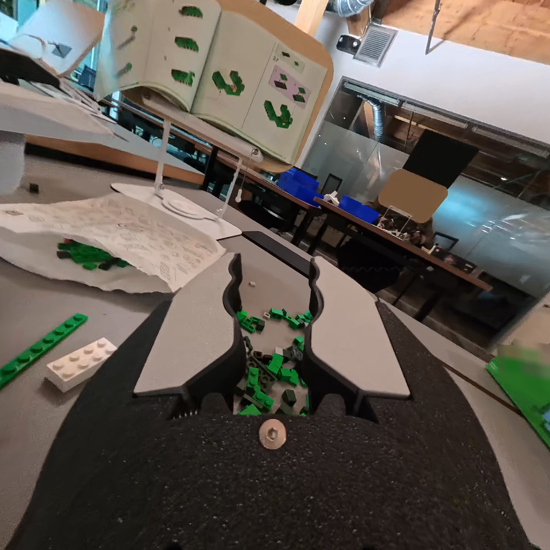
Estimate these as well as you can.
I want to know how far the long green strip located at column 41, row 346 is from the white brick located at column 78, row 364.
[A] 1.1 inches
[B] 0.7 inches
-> [A]
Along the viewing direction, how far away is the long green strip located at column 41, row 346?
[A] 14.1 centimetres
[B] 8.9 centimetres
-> [A]
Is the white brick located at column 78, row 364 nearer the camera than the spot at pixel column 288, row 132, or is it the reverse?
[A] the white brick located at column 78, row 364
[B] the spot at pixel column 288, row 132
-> [A]
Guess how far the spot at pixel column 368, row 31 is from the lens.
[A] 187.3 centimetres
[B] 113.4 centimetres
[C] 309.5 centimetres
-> [C]
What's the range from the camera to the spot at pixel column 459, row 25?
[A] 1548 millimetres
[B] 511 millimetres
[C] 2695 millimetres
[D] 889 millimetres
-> [C]
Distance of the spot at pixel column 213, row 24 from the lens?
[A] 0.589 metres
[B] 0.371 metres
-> [B]
